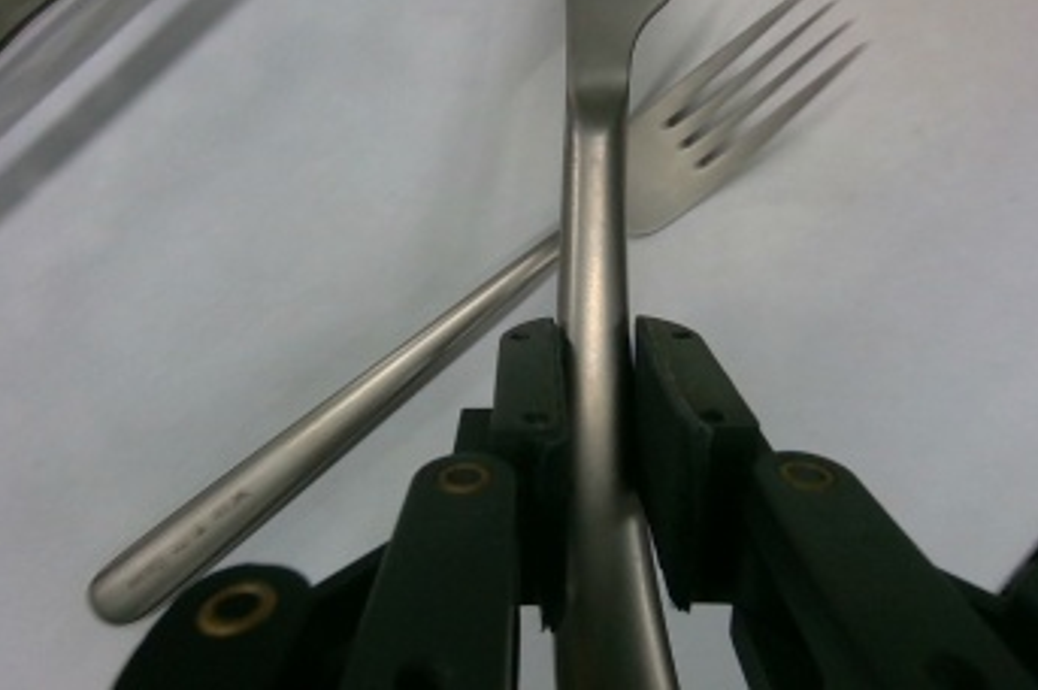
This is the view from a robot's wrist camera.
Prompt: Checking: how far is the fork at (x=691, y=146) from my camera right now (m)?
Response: approximately 0.152 m

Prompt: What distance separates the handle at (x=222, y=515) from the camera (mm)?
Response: approximately 135 mm

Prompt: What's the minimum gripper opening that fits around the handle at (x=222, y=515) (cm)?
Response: approximately 1.1 cm

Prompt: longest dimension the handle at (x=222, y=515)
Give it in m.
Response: approximately 0.113 m

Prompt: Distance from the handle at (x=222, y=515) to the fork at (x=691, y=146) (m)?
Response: approximately 0.130 m

